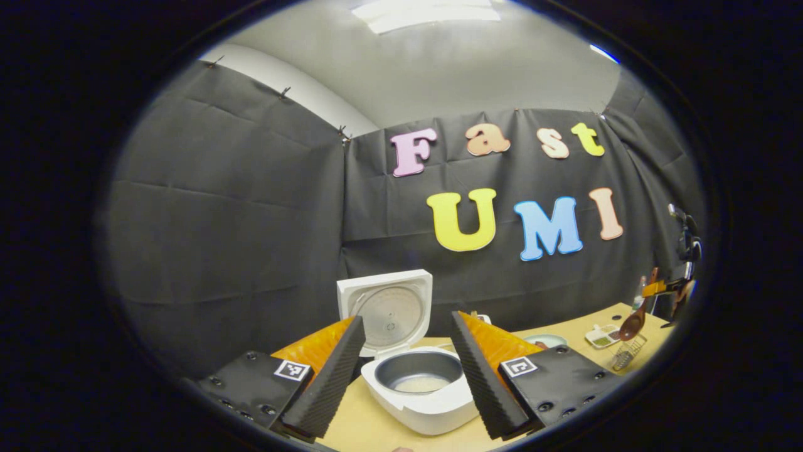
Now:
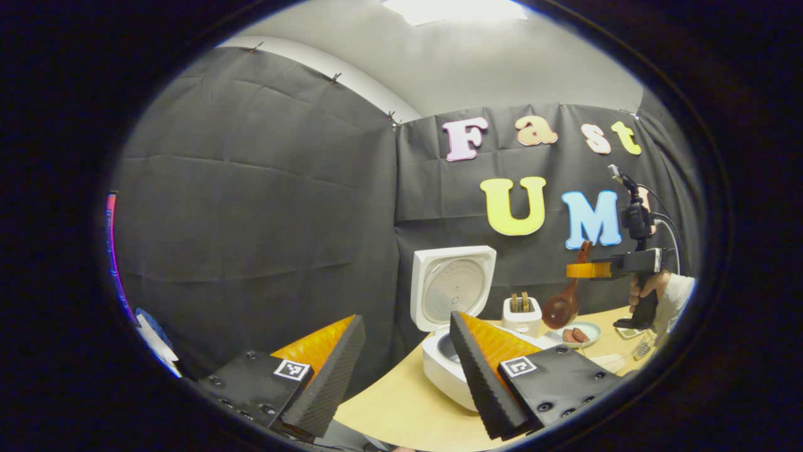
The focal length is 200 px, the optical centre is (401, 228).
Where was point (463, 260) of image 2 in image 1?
[392, 288]
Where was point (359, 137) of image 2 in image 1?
[303, 155]
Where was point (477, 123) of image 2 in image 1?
[425, 135]
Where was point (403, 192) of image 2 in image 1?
[349, 211]
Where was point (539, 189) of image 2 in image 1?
[489, 201]
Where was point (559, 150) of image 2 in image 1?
[511, 159]
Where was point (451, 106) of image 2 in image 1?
[405, 117]
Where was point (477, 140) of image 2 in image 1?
[424, 153]
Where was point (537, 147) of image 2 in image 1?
[488, 156]
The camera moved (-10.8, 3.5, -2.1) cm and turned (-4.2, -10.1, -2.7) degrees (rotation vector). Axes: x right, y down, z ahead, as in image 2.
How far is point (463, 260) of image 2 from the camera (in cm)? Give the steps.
Match in image 1: (392, 288)
Lens distortion: too large to triangulate
Estimated depth ≈ 49.3 cm
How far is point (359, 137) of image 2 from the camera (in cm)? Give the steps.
Match in image 1: (303, 155)
Lens distortion: too large to triangulate
Estimated depth ≈ 101.8 cm
